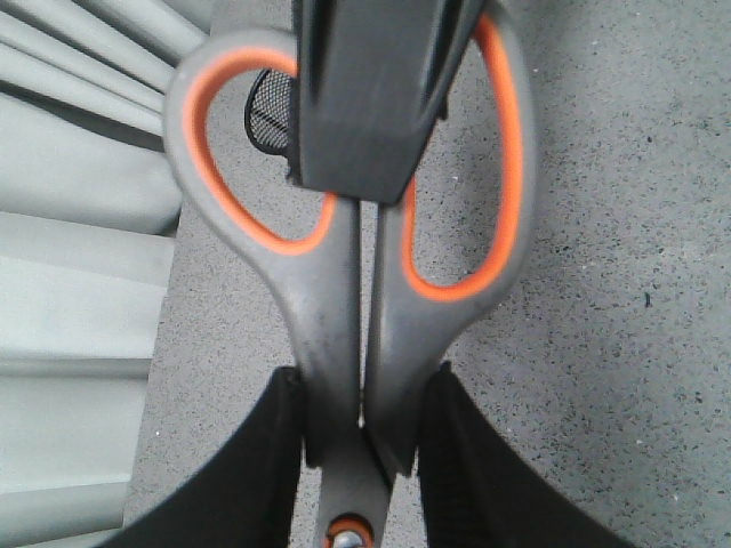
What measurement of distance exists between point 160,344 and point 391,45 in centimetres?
53.6

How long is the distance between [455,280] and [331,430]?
31.3 cm

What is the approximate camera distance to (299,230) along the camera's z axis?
0.510 m

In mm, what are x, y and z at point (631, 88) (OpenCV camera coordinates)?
(177, -109, 381)

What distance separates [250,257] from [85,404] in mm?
487

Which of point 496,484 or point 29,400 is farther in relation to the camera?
point 29,400

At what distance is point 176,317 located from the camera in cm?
56.4

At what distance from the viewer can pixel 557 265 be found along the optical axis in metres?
0.375

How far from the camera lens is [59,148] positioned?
534mm

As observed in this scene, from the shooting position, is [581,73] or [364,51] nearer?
[364,51]

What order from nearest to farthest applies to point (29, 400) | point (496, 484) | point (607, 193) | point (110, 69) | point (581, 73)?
point (496, 484), point (607, 193), point (581, 73), point (29, 400), point (110, 69)

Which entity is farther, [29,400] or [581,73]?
[29,400]

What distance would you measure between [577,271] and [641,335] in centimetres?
5.4

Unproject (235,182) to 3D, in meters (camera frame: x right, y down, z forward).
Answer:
(-0.133, -0.070, 0.574)

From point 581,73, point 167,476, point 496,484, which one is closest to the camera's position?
point 496,484

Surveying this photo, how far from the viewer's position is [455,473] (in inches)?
3.25

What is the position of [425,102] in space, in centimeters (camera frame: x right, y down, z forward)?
(0.9, -2.4, 9.1)

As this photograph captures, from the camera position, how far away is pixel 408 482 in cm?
38.9

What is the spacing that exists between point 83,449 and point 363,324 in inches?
13.16

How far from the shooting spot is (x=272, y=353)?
1.595ft

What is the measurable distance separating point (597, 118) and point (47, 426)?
0.493 metres

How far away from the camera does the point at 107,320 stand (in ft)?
1.732

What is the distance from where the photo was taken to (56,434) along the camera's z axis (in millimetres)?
478
